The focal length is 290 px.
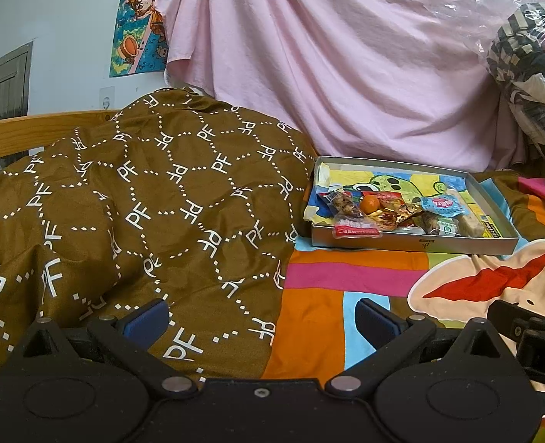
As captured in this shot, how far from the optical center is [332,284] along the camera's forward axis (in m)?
0.335

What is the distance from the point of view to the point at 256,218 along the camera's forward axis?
14.53 inches

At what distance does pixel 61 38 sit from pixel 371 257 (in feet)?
3.816

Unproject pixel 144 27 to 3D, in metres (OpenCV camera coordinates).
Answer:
(-0.365, -0.572, 0.640)

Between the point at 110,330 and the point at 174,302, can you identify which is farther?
the point at 174,302

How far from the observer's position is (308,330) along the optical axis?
0.900ft

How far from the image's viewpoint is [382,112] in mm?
600

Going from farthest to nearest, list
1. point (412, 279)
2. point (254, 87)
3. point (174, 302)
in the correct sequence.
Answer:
1. point (254, 87)
2. point (412, 279)
3. point (174, 302)

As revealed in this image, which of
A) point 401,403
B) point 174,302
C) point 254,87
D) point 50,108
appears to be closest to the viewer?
point 401,403

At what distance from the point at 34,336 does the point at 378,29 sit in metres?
0.764

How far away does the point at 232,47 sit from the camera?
22.65 inches

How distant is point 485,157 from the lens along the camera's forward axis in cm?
57.0

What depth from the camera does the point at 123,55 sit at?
67.4 cm

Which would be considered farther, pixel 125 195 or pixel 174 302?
pixel 125 195

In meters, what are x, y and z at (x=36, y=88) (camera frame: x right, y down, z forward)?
(-0.891, -0.522, 0.730)

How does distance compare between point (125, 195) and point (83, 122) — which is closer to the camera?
point (125, 195)

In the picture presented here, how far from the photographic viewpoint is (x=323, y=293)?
32.6cm

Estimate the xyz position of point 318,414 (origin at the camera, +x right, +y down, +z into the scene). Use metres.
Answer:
(0.010, 0.040, 0.050)

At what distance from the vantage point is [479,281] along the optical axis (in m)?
0.329

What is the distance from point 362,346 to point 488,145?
2.159 ft

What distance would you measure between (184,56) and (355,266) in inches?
23.49

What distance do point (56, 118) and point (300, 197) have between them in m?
0.436

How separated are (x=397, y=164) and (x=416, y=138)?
111 millimetres
